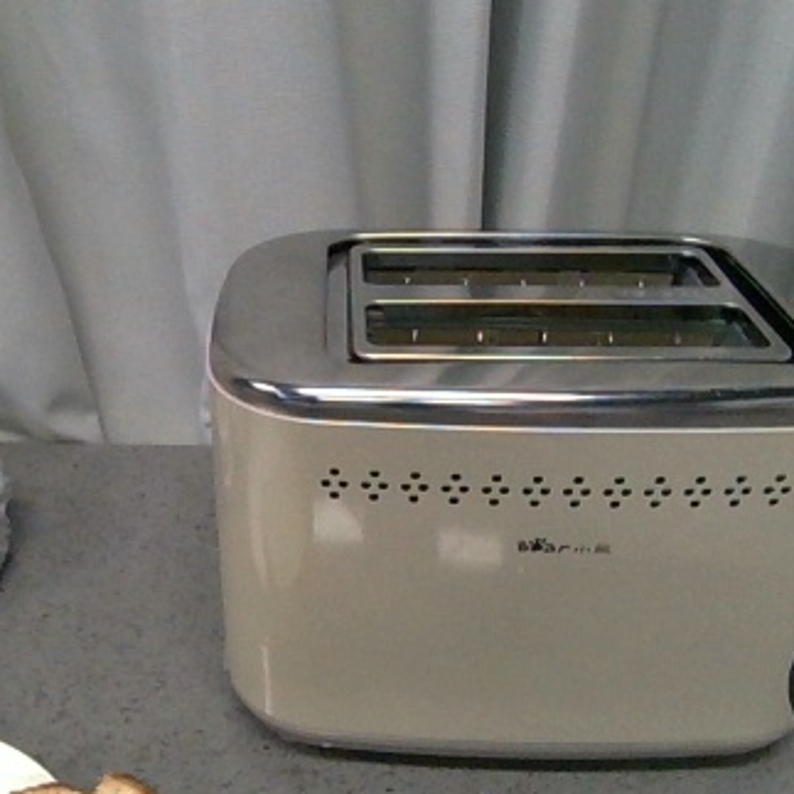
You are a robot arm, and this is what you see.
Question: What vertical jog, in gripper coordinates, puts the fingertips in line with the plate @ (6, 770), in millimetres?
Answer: down: 248 millimetres

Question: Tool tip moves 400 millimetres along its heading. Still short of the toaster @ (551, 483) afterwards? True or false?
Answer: false

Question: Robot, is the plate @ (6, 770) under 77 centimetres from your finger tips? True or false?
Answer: true

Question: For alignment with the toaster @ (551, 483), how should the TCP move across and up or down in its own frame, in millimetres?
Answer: right: 79 millimetres, down: 110 millimetres

